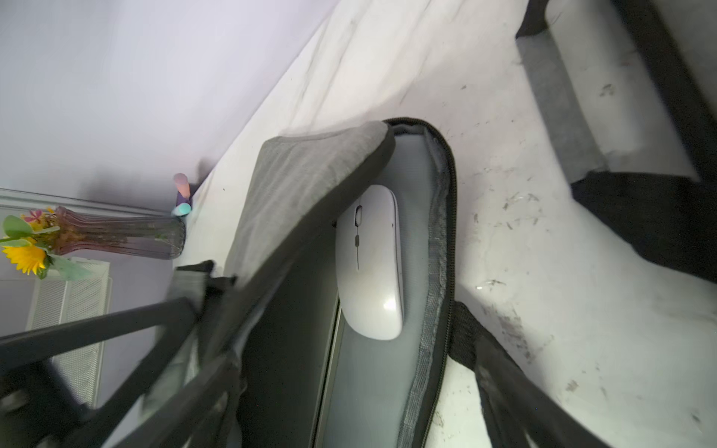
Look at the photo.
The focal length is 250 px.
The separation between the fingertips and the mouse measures ten centimetres.
